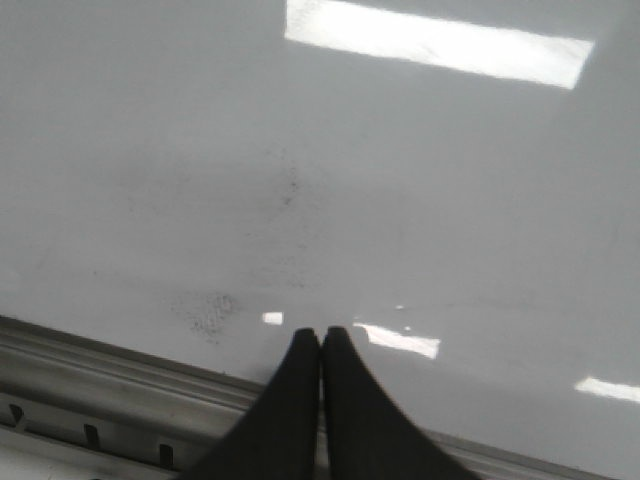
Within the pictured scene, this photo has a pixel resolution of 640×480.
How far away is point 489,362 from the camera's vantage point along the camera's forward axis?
0.166 m

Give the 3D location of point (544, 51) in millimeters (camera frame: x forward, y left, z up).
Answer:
(161, -72, 58)

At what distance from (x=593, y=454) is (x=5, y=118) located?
225mm

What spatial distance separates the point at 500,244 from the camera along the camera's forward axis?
16.6 centimetres

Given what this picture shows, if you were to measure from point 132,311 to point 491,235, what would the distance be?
0.123 meters

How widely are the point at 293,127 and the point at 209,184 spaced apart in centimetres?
3.5

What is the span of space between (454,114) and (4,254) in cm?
15.7

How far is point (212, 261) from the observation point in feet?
0.550

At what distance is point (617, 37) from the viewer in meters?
0.160

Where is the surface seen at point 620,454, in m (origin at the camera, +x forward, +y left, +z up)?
(0.162, -0.098, -0.074)

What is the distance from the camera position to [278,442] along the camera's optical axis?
2.81 inches

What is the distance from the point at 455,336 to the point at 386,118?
7.7 cm

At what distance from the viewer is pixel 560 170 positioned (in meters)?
0.164

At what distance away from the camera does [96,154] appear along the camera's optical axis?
0.166 meters

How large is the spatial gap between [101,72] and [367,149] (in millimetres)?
92

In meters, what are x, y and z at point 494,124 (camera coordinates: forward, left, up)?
(0.163, -0.056, 0.035)

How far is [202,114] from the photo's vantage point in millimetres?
165

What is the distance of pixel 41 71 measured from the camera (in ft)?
0.538
